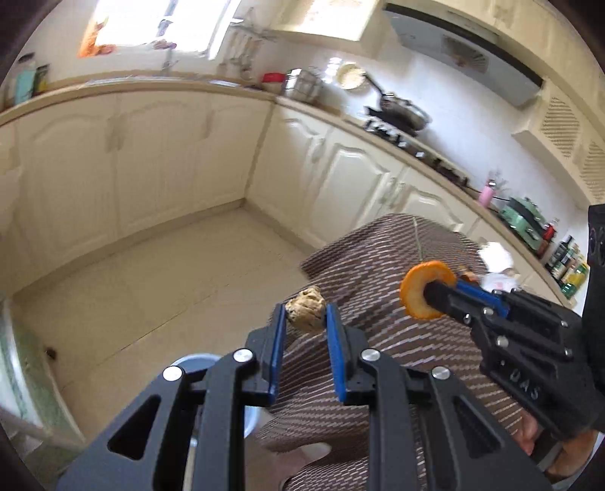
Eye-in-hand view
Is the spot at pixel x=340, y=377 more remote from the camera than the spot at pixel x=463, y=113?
Nope.
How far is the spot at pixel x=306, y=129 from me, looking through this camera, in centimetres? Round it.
110 cm.
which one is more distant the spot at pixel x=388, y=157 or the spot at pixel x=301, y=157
The spot at pixel x=301, y=157.
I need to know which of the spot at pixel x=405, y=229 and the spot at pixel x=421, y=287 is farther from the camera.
The spot at pixel x=405, y=229.
